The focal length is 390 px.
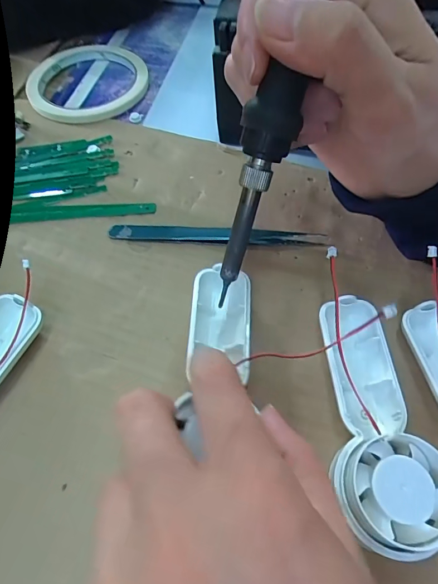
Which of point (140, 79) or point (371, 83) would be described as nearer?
point (371, 83)

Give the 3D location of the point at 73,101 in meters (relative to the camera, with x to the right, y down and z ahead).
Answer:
(-0.116, -0.153, 0.314)

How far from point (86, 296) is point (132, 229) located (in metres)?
0.050

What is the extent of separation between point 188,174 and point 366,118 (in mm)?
148

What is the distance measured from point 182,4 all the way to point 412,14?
317 millimetres

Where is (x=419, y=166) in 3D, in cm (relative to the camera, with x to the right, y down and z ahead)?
(8.0, -5.0, 15.5)

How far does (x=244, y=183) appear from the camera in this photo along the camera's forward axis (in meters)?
0.159

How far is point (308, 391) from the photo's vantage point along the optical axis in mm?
197

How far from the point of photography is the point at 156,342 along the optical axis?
21.0 centimetres

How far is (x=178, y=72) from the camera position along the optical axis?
0.331 metres

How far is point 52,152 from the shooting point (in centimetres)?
27.5

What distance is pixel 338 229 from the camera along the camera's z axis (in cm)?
24.3

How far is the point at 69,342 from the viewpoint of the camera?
210 millimetres

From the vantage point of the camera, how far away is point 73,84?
0.325 meters

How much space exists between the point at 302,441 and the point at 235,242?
0.086 metres

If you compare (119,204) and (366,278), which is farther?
(119,204)

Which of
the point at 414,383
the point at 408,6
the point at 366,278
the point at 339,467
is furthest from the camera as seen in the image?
the point at 366,278

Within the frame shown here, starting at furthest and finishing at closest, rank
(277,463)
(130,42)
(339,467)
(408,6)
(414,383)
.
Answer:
(130,42) → (414,383) → (339,467) → (408,6) → (277,463)

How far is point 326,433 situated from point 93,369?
121 millimetres

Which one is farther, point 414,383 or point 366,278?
point 366,278

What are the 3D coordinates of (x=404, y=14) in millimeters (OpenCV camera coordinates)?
(66, -98, 138)

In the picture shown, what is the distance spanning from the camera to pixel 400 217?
0.200 m

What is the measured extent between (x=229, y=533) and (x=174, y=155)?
9.46 inches
